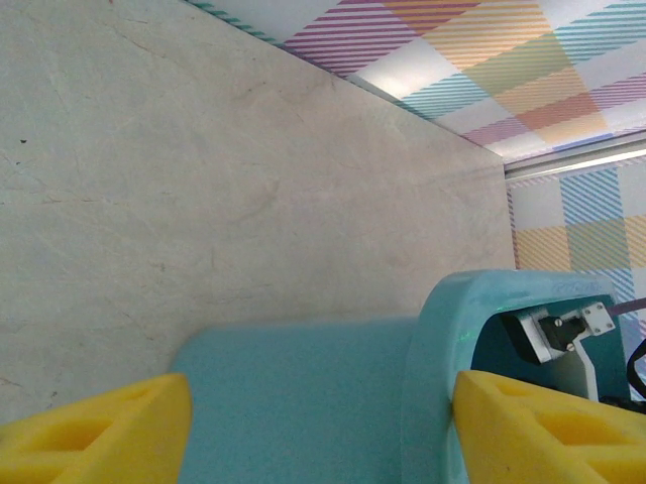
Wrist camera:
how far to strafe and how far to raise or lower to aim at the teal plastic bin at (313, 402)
0.2 centimeters left, 4.5 centimeters down.
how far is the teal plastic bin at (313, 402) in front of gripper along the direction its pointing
3.8 centimeters.
